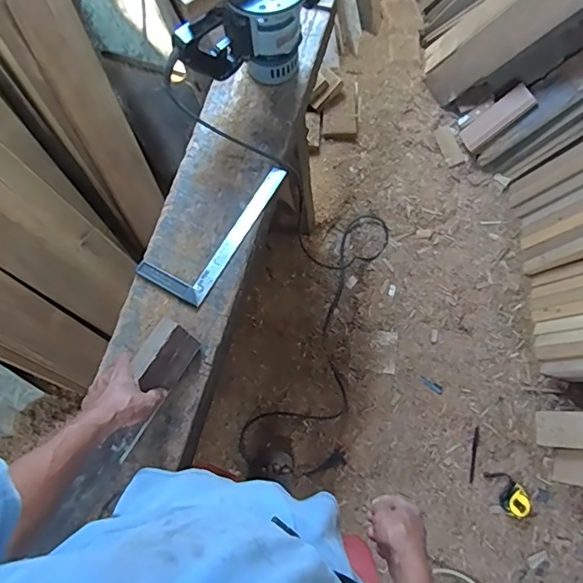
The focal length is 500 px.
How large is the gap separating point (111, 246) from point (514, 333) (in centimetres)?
114.1

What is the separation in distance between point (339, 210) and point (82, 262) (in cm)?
78.8

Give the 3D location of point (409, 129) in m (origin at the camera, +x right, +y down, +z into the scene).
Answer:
(0.383, -0.527, 1.632)

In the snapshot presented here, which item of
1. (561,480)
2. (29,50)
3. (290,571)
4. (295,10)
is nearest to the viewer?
(290,571)

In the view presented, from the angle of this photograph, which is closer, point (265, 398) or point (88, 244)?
point (88, 244)

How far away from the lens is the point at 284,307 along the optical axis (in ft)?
4.88

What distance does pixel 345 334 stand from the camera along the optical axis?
148.8 cm

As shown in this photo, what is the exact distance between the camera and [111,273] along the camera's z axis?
1.21m

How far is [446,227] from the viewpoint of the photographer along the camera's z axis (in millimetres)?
1573

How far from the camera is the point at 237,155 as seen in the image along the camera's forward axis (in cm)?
95.7

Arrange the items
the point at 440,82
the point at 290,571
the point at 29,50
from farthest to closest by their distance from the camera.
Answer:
the point at 440,82 > the point at 29,50 > the point at 290,571

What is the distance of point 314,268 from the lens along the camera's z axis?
5.050ft

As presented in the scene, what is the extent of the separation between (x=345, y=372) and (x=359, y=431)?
171mm

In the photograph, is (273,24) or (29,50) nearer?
(273,24)

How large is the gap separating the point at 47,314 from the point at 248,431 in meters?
0.61

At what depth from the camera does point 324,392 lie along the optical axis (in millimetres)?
1429

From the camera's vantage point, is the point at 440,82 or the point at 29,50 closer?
the point at 29,50

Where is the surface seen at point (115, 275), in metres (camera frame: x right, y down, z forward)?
(-0.429, -0.039, 1.223)

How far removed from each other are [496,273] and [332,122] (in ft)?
2.29

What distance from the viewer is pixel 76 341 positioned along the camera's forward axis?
3.974ft

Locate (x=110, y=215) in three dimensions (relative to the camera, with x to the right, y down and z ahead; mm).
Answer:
(-481, -201, 1330)

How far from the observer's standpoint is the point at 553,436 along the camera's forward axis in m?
1.34

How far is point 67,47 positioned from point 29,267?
450 millimetres
